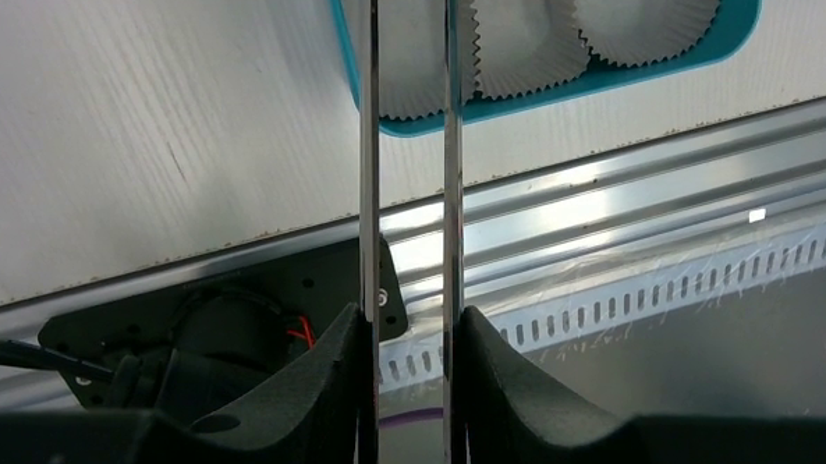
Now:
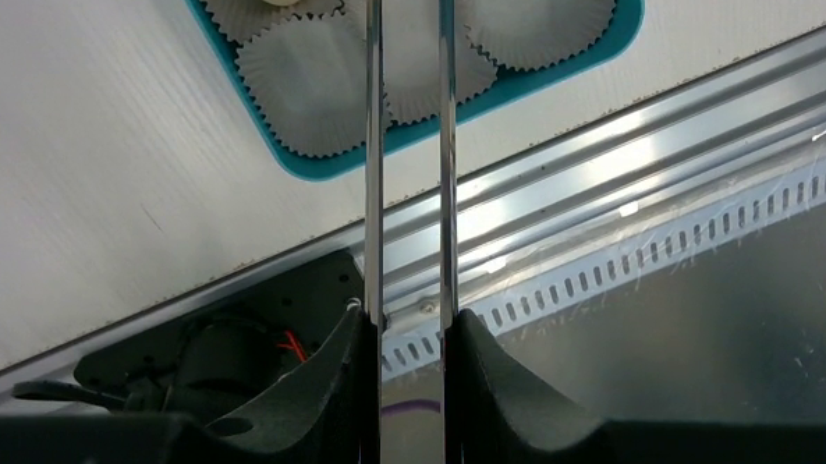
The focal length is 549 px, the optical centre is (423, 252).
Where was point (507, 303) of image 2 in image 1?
[533, 319]
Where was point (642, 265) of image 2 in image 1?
[671, 298]
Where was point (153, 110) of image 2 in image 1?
[210, 40]
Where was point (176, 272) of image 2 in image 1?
[189, 232]
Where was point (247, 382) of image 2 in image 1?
[261, 363]
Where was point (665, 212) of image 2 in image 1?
[702, 245]
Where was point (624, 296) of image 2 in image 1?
[647, 329]
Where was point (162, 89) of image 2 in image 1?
[225, 18]
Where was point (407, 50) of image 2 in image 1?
[500, 23]
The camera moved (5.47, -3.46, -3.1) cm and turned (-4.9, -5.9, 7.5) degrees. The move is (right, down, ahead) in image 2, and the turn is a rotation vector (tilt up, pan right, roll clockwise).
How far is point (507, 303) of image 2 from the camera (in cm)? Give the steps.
Match in image 1: (533, 319)
Lens distortion: small
Corrected for the turn = (533, 319) rotated by (4.9, 5.9, -7.5) degrees = (597, 254)
Shift in x = 597 - 507 = 90 px
Pixels from centre = 597 - 423 = 174 px
Depth = (focal length × move right - pixels from centre × move ahead) / shift = (549 × 5.47 - 174 × (-3.1)) / 90 = (3003.03 - (-539.4)) / 90 = 3542.43 / 90 = 39.4 cm
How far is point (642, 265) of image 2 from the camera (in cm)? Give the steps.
Match in image 1: (671, 298)
Lens distortion: small
Corrected for the turn = (671, 298) rotated by (4.9, 5.9, -7.5) degrees = (743, 214)
Shift in x = 743 - 642 = 101 px
Pixels from centre = 743 - 423 = 320 px
Depth = (focal length × move right - pixels from centre × move ahead) / shift = (549 × 5.47 - 320 × (-3.1)) / 101 = (3003.03 - (-992)) / 101 = 3995.03 / 101 = 39.6 cm
